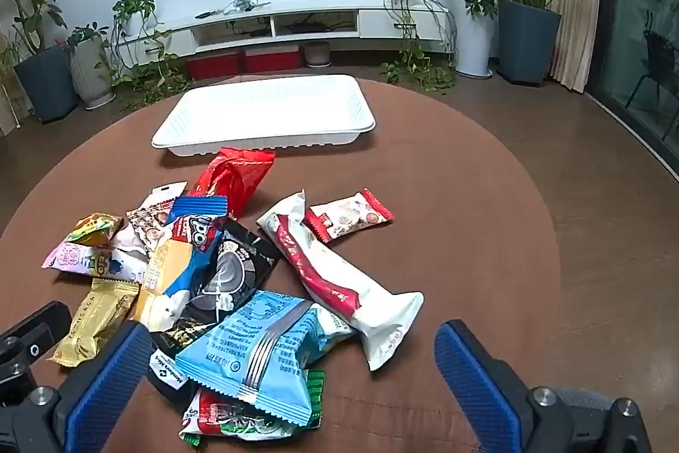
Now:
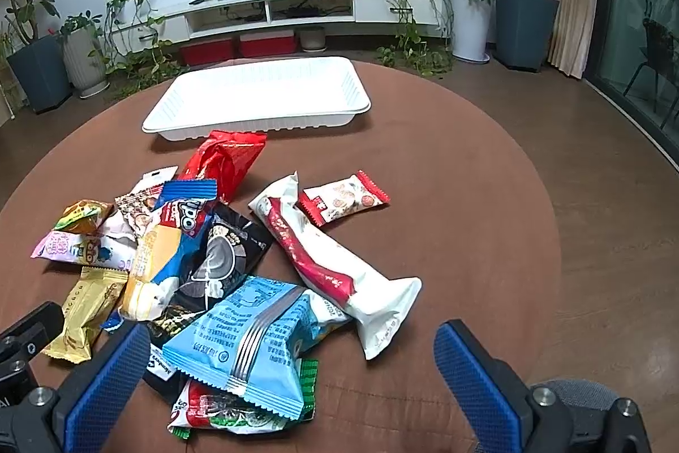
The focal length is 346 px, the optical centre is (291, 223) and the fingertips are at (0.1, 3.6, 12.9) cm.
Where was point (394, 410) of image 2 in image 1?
[397, 419]
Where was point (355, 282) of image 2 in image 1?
[360, 297]
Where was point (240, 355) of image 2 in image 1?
[251, 365]
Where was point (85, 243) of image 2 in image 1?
[97, 255]
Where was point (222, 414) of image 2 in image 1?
[232, 421]
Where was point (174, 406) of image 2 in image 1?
[185, 414]
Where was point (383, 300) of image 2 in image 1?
[387, 314]
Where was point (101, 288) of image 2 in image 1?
[112, 299]
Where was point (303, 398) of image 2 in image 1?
[311, 406]
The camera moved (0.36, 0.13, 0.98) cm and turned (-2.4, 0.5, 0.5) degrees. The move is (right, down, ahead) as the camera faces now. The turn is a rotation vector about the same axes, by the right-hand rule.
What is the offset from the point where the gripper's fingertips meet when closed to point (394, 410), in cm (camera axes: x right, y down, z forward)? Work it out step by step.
In image 1: (397, 419)
Lens distortion: too large to triangulate
Estimated depth ≈ 16.9 cm
Right of the camera ≈ 5.8 cm
Down from the camera ≈ 10.6 cm
From the fingertips = (right, down, depth) - fingertips = (5.8, 10.6, 16.9) - (0.1, 3.6, 12.9) = (5.7, 7.0, 4.0) cm
Would closing now pinch that exact spot? no
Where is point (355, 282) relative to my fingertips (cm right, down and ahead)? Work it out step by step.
In image 1: (360, 297)
Lens distortion: small
With the camera's turn undone = (360, 297) rotated by (2.4, -0.5, -0.5) degrees = (357, 281)
Disparity in x = 357 - 355 = 2 px, too small to triangulate
Estimated depth ≈ 20.6 cm
Right of the camera = (x - centre x) × depth / focal length = (355 - 291) × 20.6 / 346 = 3.8 cm
Down from the camera = (y - centre y) × depth / focal length = (282 - 223) × 20.6 / 346 = 3.5 cm
From the fingertips = (right, down, depth) - fingertips = (3.8, 3.5, 20.6) - (0.1, 3.6, 12.9) = (3.7, -0.1, 7.7) cm
Would closing now pinch that exact spot? no
